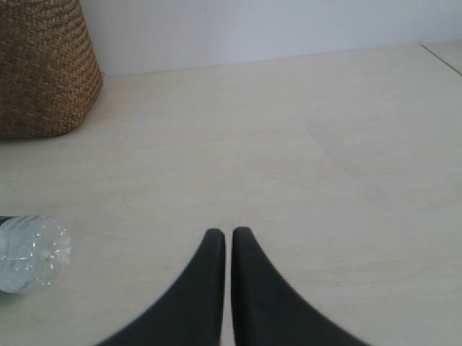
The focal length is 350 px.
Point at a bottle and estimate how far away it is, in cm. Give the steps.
Pixel: (32, 252)
Edges: (35, 215), (35, 290)
Size in pixels = 290 − 215 = 75 px
Actual size ≈ 6.7 cm
Depth = focal length × actual size ÷ size in pixels = 350 × 6.7 ÷ 75 = 31.3 cm
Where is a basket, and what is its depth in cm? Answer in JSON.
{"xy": [42, 72], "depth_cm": 45.2}
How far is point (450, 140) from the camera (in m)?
0.41
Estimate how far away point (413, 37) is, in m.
0.64
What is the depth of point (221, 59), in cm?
65.3
